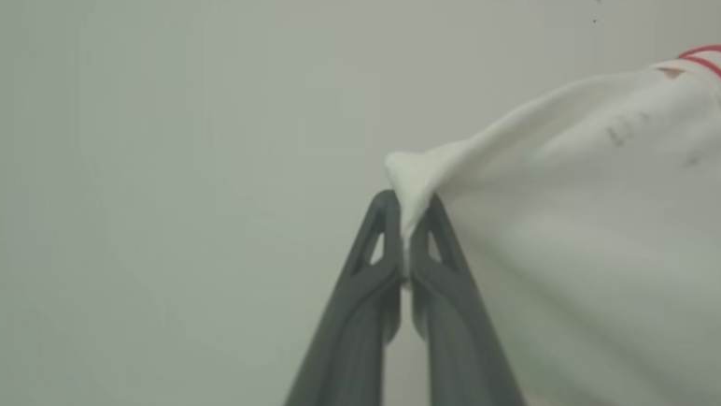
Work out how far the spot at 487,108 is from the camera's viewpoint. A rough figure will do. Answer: 12 inches
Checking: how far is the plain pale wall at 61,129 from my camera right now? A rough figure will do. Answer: 14 inches
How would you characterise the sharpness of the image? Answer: Soft and somewhat blurry.
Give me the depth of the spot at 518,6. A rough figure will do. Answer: 12 inches
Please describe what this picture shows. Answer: A dark grey two-fingered gripper pinches a piece of white fabric with red trim near one corner, against a plain pale background.
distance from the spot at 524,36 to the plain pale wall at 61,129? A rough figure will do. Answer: 13 inches
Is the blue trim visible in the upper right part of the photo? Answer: The trim there is red, not blue.
